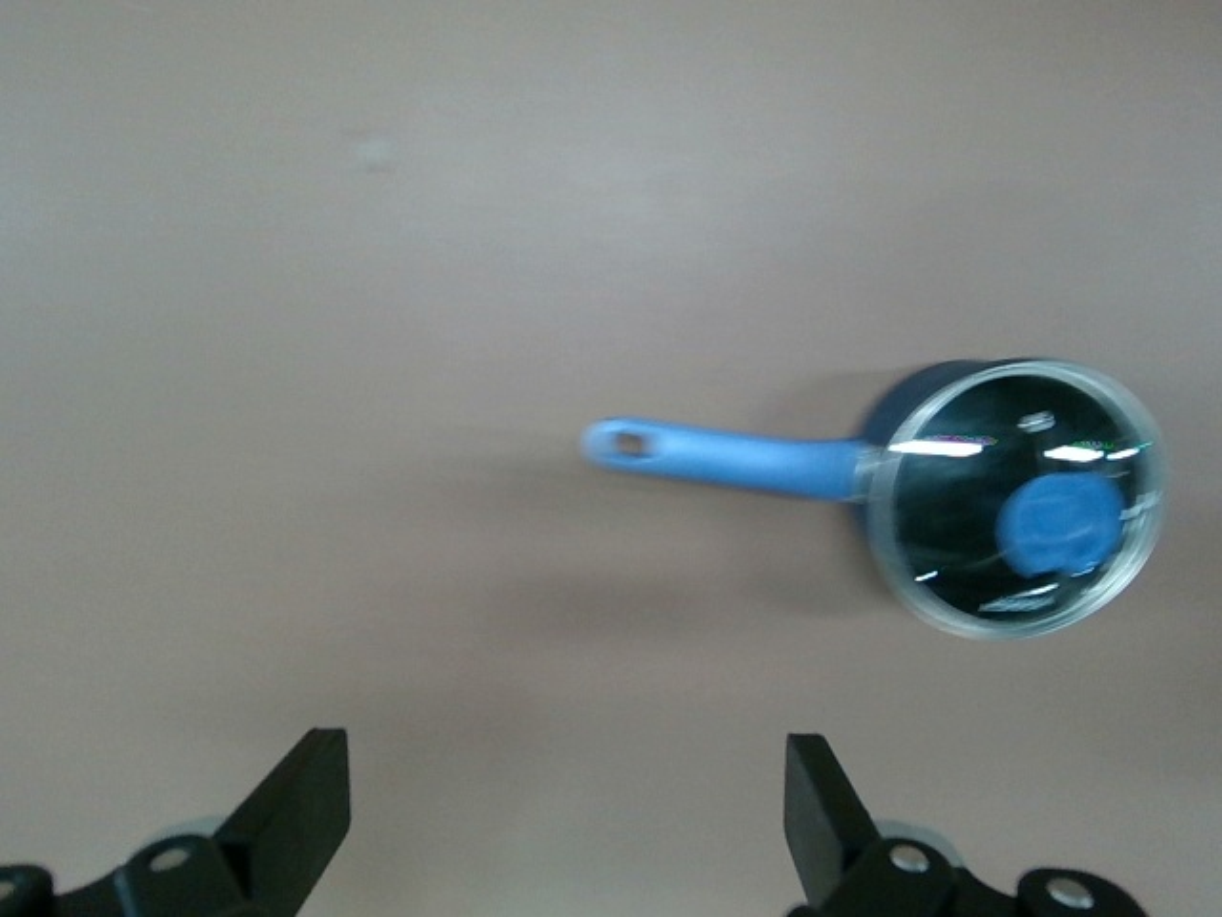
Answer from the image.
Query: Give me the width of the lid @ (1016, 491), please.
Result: approximately 184 millimeters
